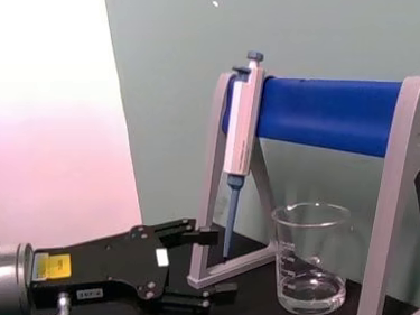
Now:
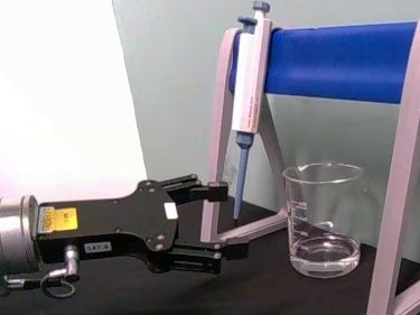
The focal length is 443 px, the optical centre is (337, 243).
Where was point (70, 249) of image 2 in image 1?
[62, 296]
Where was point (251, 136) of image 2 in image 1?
[242, 177]
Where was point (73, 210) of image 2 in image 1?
[67, 256]
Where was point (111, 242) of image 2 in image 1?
[103, 289]
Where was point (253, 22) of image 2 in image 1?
[247, 71]
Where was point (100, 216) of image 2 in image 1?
[92, 262]
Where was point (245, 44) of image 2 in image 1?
[239, 90]
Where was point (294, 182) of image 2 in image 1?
[282, 224]
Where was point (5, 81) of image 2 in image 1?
[0, 108]
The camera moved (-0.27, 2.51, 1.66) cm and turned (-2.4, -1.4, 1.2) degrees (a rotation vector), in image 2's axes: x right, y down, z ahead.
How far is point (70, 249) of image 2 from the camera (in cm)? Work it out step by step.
Match in image 1: (62, 296)
Lens distortion: small
Corrected for the turn = (62, 296) rotated by (2.4, 1.4, -1.2) degrees = (79, 282)
Disparity in y = 282 - 249 = 33 px
Pixels from centre = 282 - 243 = 39 px
Depth = (focal length · move down - pixels from centre · move ahead) / disparity = (443 · 2.51 - 39 · 1.66) / 33 = (1111.93 - 64.74) / 33 = 1047.19 / 33 = 31.7 cm
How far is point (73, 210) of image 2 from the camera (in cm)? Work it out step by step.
Match in image 1: (67, 256)
Lens distortion: small
Corrected for the turn = (67, 256) rotated by (2.4, 1.4, -1.2) degrees = (82, 243)
Disparity in y = 243 - 210 = 33 px
Pixels from centre = 243 - 243 = 0 px
Depth = (focal length · move down - pixels from centre · move ahead) / disparity = (443 · 2.51 - 0 · 1.66) / 33 = (1111.93 - 0) / 33 = 1111.93 / 33 = 33.7 cm
